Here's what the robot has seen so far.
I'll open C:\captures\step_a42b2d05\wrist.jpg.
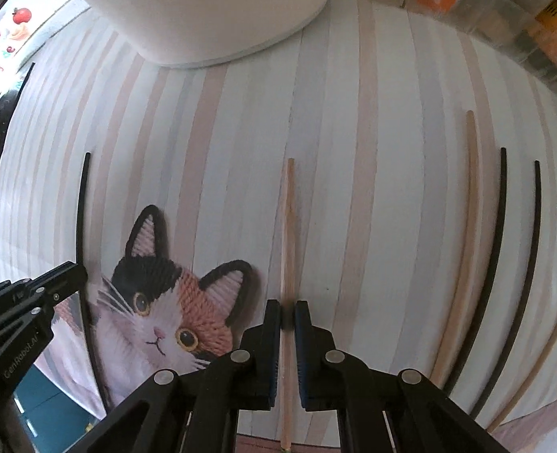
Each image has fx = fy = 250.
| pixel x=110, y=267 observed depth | 154 mm |
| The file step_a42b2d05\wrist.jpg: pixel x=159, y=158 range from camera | 146 mm |
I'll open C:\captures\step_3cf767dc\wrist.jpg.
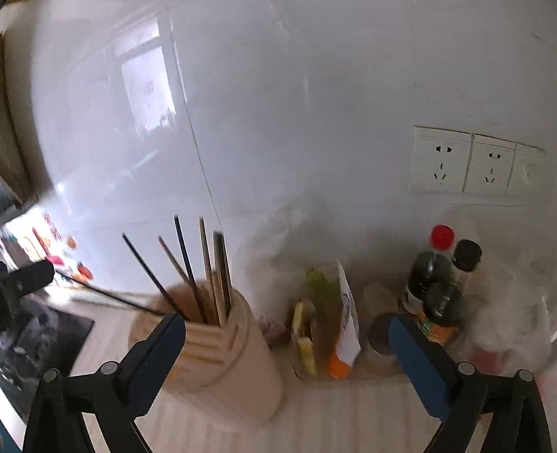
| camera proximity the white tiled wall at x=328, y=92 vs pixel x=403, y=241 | the white tiled wall at x=328, y=92 |
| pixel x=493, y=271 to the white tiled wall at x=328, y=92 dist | 301 mm |
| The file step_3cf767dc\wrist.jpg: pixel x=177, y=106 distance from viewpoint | 239 mm |
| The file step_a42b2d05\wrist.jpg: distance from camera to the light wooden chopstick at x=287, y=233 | 130 mm |
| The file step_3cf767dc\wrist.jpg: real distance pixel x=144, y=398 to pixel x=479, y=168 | 371 mm |
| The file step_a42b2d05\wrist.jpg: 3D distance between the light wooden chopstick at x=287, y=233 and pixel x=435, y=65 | 154 mm |
